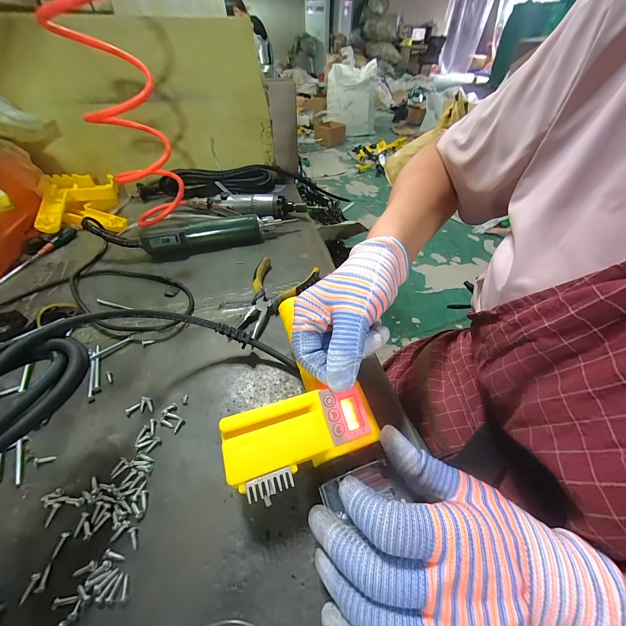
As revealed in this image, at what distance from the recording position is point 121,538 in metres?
0.190

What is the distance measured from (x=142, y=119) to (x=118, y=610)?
0.678 meters

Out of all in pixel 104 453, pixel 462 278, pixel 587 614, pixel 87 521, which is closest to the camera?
pixel 587 614

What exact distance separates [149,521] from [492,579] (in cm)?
22.0

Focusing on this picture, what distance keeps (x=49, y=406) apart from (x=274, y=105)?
631 mm

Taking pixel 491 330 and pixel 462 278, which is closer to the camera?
pixel 491 330

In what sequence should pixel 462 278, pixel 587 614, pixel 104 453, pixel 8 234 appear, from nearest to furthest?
pixel 587 614, pixel 104 453, pixel 8 234, pixel 462 278

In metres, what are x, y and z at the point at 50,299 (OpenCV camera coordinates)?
(-0.359, -0.019, 0.367)

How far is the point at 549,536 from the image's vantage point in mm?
156

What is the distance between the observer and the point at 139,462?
22.4cm

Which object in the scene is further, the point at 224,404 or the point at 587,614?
the point at 224,404

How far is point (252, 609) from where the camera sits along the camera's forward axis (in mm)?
168

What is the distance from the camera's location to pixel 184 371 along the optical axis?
0.286 m

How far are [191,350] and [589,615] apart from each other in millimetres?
343

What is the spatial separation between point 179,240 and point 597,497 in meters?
0.498

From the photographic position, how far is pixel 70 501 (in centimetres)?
20.4

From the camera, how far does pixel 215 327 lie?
27.5 cm

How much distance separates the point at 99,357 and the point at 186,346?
92mm

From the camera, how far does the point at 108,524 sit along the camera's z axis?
0.637 feet

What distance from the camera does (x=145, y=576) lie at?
0.584 ft

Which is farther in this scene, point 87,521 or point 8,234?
point 8,234

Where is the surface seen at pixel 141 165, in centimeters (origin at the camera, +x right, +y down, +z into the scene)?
(-35.7, -30.7, 55.9)

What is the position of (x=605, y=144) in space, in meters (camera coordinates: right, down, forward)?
(0.168, -0.097, 0.154)
